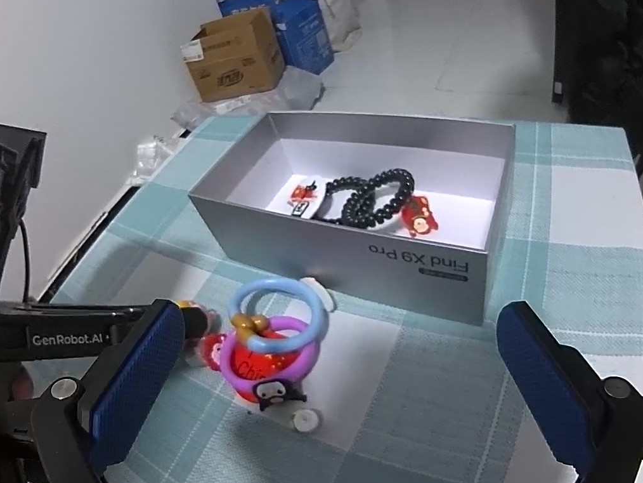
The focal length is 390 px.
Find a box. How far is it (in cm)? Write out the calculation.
Pixel: (460, 162)
Edges: (330, 288), (367, 115)
Span in pixels = √((367 − 330)² + (288 − 115)²) = 177 px
Physical span ≈ 11.6 cm
Distance = focal length × physical span ÷ span in pixels = 390 × 11.6 ÷ 177 = 25.6 cm
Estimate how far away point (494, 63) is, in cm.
126.2
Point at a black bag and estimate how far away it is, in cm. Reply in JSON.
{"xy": [633, 47], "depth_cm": 31.1}
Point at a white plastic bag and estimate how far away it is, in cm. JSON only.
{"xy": [298, 87], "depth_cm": 122.2}
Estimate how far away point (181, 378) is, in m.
0.205
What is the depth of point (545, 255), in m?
0.211
